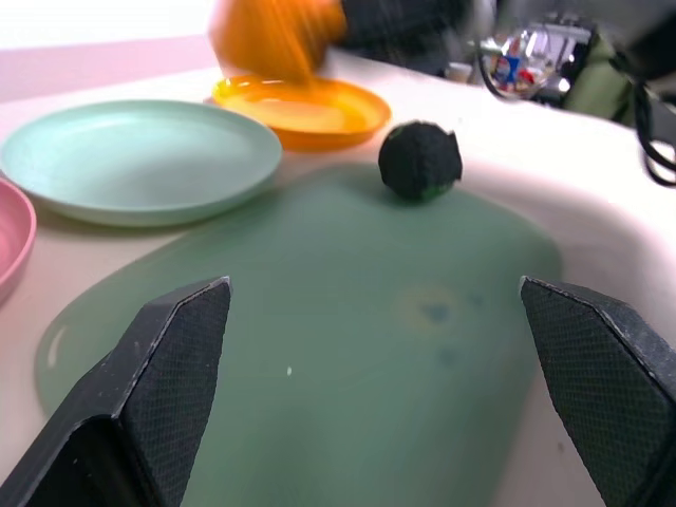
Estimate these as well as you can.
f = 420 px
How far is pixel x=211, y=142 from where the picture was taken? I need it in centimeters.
37.2 centimetres.
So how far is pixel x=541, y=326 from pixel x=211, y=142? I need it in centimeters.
34.2 centimetres.
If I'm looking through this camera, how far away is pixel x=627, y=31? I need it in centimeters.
24.9 centimetres.
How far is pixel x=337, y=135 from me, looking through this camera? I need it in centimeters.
39.5 centimetres.
